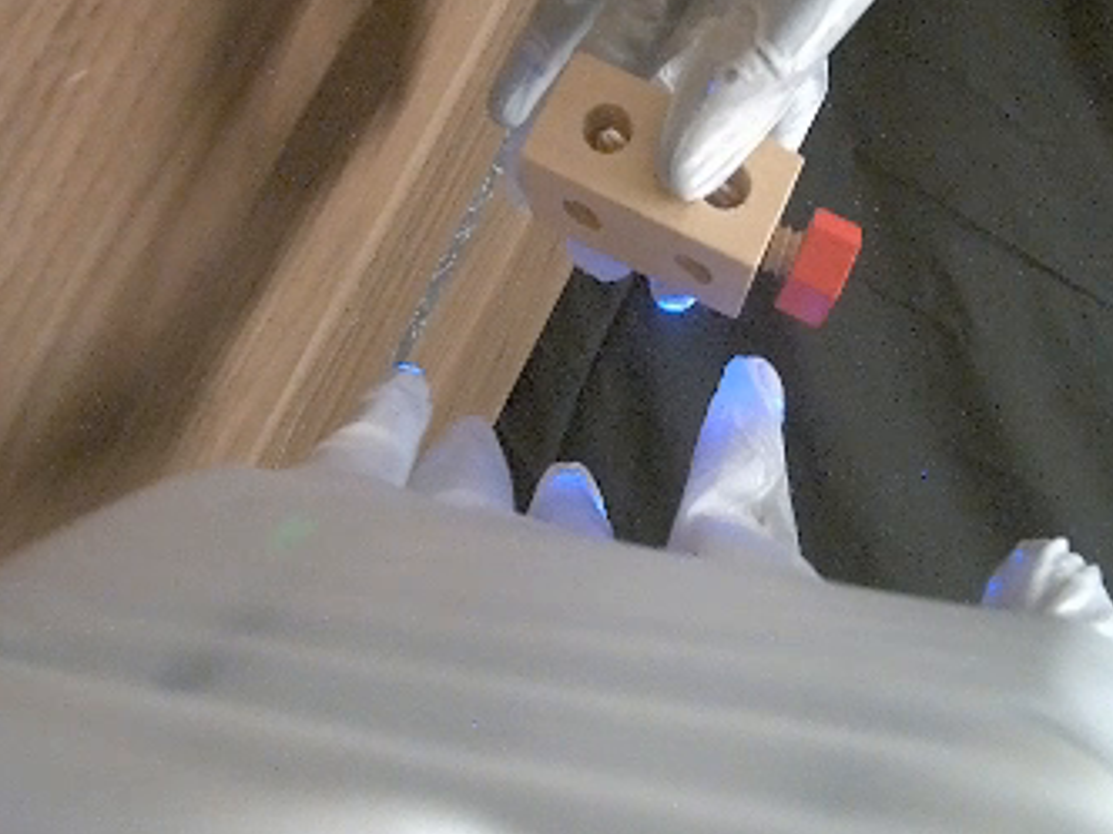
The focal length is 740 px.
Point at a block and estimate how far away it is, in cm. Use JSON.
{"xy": [648, 159], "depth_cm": 18.6}
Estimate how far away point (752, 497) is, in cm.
12.7
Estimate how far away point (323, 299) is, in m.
0.297
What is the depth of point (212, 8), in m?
0.186
